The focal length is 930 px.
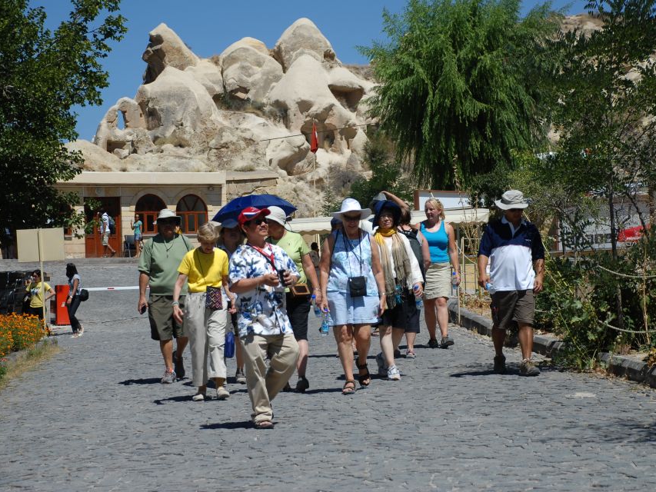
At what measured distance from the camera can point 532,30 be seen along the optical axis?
32.5 meters

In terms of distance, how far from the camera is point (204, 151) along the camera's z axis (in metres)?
68.4

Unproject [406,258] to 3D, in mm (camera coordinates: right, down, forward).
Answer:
(825, 133, 9779)

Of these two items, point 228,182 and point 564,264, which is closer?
point 564,264

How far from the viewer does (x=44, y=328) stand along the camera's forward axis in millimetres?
18469

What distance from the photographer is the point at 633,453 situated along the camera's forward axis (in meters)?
5.33

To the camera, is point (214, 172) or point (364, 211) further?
point (214, 172)

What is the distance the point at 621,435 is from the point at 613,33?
5188mm

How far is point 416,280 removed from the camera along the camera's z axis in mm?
9816

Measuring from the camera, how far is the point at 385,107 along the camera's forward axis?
1297 inches

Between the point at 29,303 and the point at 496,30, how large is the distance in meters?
19.2

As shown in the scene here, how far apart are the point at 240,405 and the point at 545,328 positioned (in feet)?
17.8

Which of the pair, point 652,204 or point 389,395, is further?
point 652,204

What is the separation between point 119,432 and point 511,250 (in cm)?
415

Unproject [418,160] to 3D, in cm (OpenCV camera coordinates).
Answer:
(320, -302, 3274)

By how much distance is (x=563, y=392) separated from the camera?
7.83 meters

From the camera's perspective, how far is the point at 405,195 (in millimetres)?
62653

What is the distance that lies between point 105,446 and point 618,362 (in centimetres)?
485

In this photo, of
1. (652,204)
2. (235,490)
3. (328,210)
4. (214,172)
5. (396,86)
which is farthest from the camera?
(328,210)

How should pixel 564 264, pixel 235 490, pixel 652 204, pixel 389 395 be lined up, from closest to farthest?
1. pixel 235 490
2. pixel 389 395
3. pixel 564 264
4. pixel 652 204

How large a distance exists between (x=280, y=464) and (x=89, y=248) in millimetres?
46962

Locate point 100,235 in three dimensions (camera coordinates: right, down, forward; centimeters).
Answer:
(-1237, -56, 5074)

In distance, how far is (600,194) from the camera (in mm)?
10132
